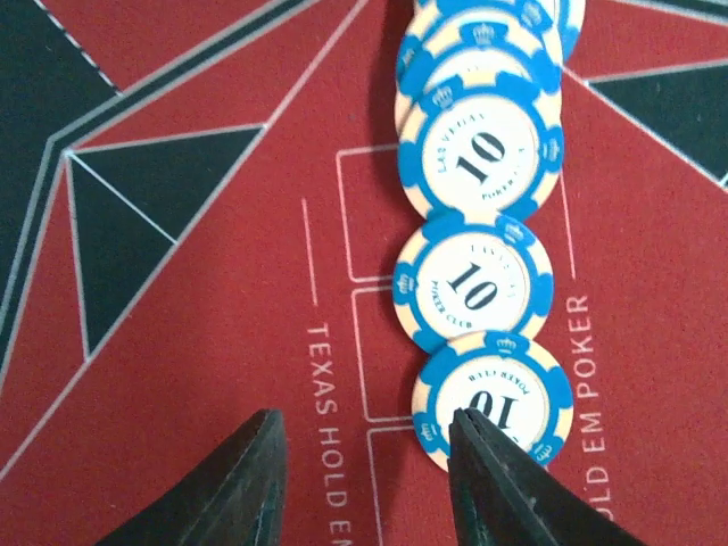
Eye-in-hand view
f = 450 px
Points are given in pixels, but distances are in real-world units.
Checking: how far is the point at (610, 372) from the point at (147, 79)? Answer in a sentence. -> As the crow flies, the point at (610, 372) to the point at (147, 79) is 14.9 centimeters.
Checking: how far is the point at (230, 171) from the point at (76, 262)? Answer in a sentence. -> As the crow flies, the point at (230, 171) to the point at (76, 262) is 5.1 centimeters.
Checking: how far is the point at (449, 31) from the point at (25, 472)? Answer in a sentence. -> As the crow flies, the point at (449, 31) to the point at (25, 472) is 16.4 centimeters.
Compute the depth of the point at (147, 79) in camera coordinates. Answer in a sentence. -> Seen from the camera, the point at (147, 79) lies at a depth of 12.4 centimeters.
What is the depth value of the point at (449, 31)? Tell me briefly. -> The depth of the point at (449, 31) is 10.2 centimeters.
